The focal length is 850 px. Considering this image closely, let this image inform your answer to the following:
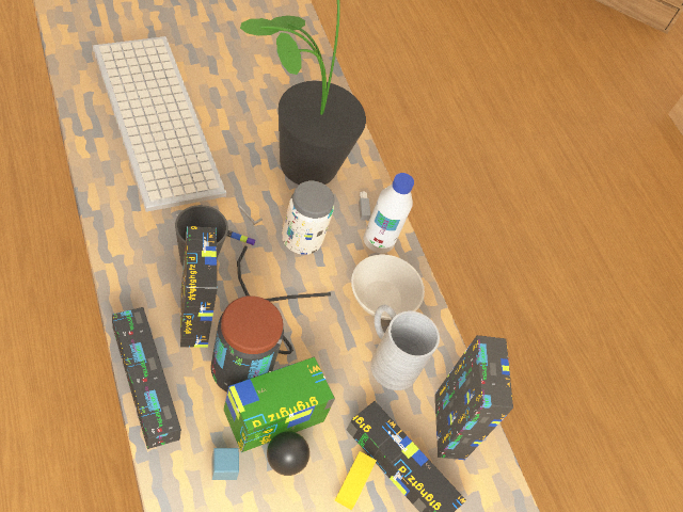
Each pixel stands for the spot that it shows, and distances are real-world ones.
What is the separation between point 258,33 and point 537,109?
1538 millimetres

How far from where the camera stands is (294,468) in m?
1.09

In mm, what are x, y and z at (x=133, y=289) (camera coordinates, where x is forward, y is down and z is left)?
(1229, 49, 302)

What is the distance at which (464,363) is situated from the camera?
1121 mm

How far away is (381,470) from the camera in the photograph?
1156mm

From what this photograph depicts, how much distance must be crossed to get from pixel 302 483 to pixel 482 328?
1.01 m

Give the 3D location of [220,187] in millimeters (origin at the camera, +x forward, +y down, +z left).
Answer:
(1345, -109, 192)

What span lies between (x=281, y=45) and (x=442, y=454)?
0.60 meters

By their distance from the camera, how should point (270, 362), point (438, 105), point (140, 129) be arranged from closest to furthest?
1. point (270, 362)
2. point (140, 129)
3. point (438, 105)

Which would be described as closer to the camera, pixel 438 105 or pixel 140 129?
pixel 140 129

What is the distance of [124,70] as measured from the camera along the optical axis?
4.705ft

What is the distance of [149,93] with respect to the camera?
1.42m

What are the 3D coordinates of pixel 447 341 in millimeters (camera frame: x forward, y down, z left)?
(1290, 129, -160)

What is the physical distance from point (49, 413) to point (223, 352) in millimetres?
789

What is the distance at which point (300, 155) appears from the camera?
1319mm

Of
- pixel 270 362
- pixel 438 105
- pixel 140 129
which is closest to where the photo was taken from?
pixel 270 362

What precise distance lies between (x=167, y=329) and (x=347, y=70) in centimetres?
140.6

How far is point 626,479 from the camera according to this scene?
1903 millimetres

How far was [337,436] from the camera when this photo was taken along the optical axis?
1.17m

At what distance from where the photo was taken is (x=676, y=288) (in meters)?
2.23

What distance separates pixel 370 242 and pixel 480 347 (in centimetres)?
32.4

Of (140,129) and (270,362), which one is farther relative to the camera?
(140,129)
